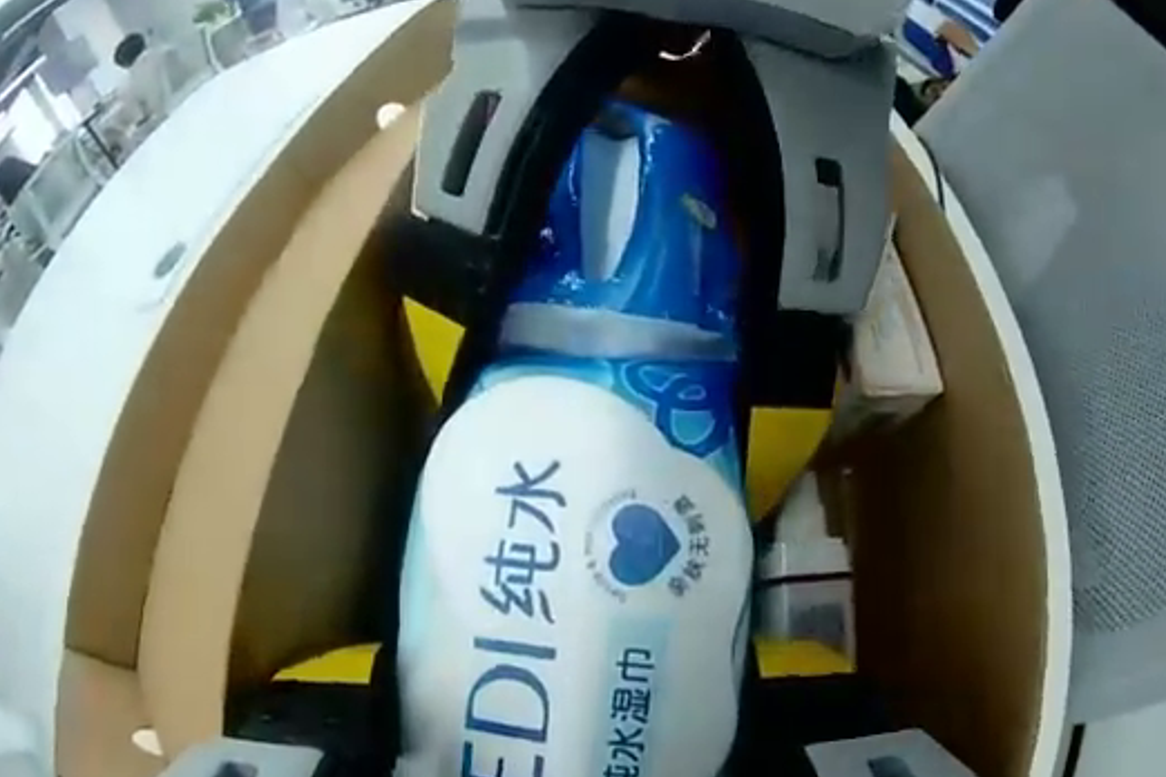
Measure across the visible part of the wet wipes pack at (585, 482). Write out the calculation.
Real size ≈ 7.1 cm
Endpoints: (423, 471), (739, 493)
Size in the image = √((739 − 423)² + (493 − 471)²) = 317 px
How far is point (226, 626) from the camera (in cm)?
6.7
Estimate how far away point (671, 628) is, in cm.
8.7
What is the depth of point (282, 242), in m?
0.22
